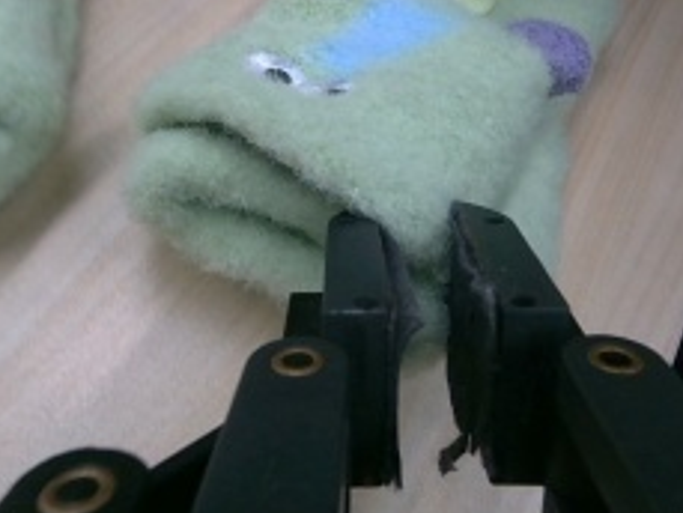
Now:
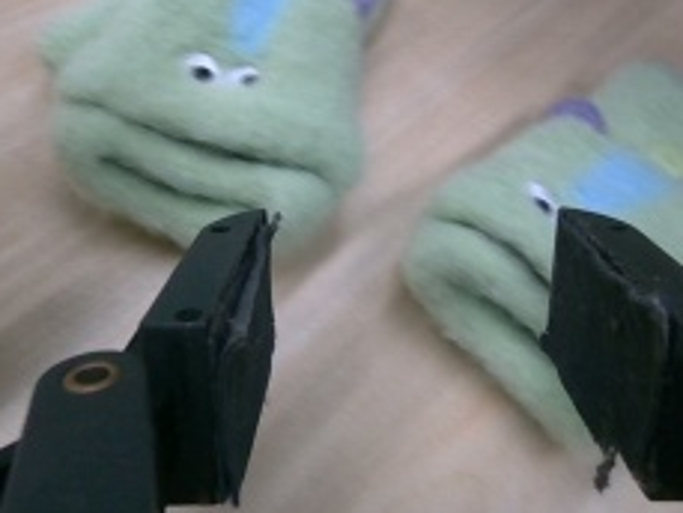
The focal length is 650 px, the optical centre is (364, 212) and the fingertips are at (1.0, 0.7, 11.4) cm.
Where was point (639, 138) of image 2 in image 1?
out of view
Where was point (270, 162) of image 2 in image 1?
out of view
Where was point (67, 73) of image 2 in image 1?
out of view
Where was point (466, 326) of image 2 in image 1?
[227, 249]
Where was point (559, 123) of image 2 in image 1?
out of view
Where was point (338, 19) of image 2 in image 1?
out of view
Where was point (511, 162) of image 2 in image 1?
[236, 39]
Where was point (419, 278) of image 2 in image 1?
[143, 210]
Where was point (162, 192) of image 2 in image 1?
out of view
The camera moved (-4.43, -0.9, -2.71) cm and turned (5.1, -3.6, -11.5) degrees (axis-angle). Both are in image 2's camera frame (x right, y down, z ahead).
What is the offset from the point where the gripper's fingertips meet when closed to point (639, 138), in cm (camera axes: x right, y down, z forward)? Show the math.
Same point in image 1: out of view, so can't triangulate
Depth by eye: about 17.8 cm
Right of the camera = (x - centre x) * depth / focal length = (639 - 364) * 17.8 / 650 = 7.5 cm
Down from the camera = (y - centre y) * depth / focal length = (138 - 212) * 17.8 / 650 = -2.0 cm
Offset = (right, down, depth) - fingertips = (7.5, -2.0, 17.8) - (1.0, 0.7, 11.4) = (6.5, -2.7, 6.4) cm
Between the fingers? no
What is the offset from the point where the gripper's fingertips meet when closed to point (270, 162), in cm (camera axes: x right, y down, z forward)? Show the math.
Same point in image 1: out of view, so can't triangulate
Depth by eye: about 14.3 cm
Right of the camera = (x - centre x) * depth / focal length = (270 - 364) * 14.3 / 650 = -2.1 cm
Down from the camera = (y - centre y) * depth / focal length = (162 - 212) * 14.3 / 650 = -1.1 cm
Offset = (right, down, depth) - fingertips = (-2.1, -1.1, 14.3) - (1.0, 0.7, 11.4) = (-3.1, -1.8, 2.9) cm
Between the fingers? no
